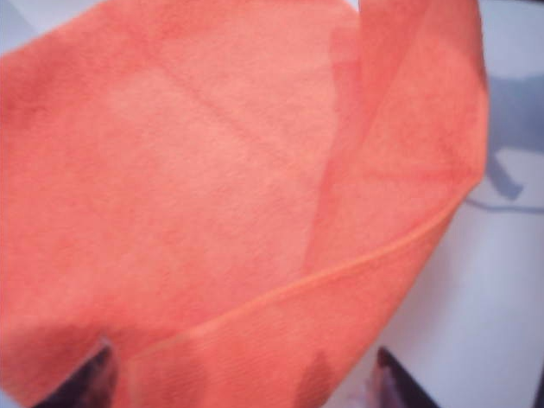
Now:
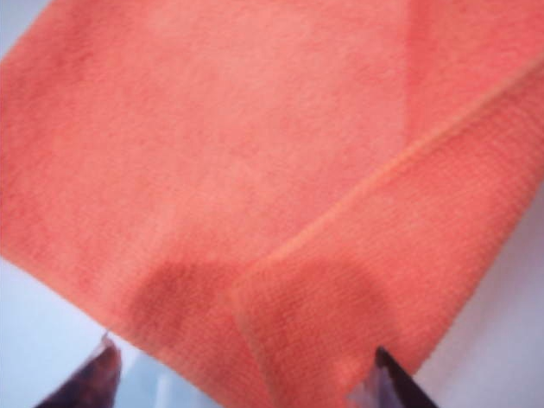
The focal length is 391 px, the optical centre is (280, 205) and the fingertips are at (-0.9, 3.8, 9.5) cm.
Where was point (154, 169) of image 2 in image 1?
[78, 233]
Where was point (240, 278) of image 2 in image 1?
[140, 354]
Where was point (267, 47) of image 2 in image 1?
[208, 157]
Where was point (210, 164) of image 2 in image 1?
[134, 242]
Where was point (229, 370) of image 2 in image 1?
out of view
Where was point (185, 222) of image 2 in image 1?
[98, 290]
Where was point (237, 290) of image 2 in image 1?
[136, 363]
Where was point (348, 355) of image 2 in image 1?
out of view
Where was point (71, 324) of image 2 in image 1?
out of view
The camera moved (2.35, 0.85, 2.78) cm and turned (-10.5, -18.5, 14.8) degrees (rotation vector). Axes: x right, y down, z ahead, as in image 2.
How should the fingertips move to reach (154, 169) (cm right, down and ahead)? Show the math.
In image 1: (78, 233)
Lens distortion: small
With the camera's turn undone = (78, 233) rotated by (10.5, 18.5, -14.8) degrees = (222, 192)
Shift in x = 222 - 154 = 68 px
Pixels from centre = 222 - 280 = -58 px
Depth = (focal length · move right - pixels from centre · move ahead) / shift = (391 · 2.35 - (-58) · 2.78) / 68 = (918.85 - (-161.24)) / 68 = 1080.09 / 68 = 15.9 cm
Right of the camera = (x - centre x) · depth / focal length = (154 - 280) · 15.9 / 391 = -5.1 cm
Down from the camera = (y - centre y) · depth / focal length = (169 - 205) · 15.9 / 391 = -1.5 cm
Offset = (right, down, depth) - fingertips = (-5.1, -1.5, 15.9) - (-0.9, 3.8, 9.5) = (-4.2, -5.3, 6.4) cm
Would the fingertips close on that exact spot? no
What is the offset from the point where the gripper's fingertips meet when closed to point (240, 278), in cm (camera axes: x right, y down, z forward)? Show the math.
In image 1: (140, 354)
Lens distortion: small
With the camera's turn undone = (140, 354) rotated by (10.5, 18.5, -14.8) degrees = (304, 284)
Shift in x = 304 - 240 = 64 px
Pixels from centre = 304 - 280 = 24 px
Depth = (focal length · move right - pixels from centre · move ahead) / shift = (391 · 2.35 - 24 · 2.78) / 64 = (918.85 - 66.72) / 64 = 852.13 / 64 = 13.3 cm
Right of the camera = (x - centre x) · depth / focal length = (240 - 280) · 13.3 / 391 = -1.4 cm
Down from the camera = (y - centre y) · depth / focal length = (278 - 205) · 13.3 / 391 = 2.5 cm
Offset = (right, down, depth) - fingertips = (-1.4, 2.5, 13.3) - (-0.9, 3.8, 9.5) = (-0.5, -1.3, 3.8) cm
Would the fingertips close on that exact spot? no
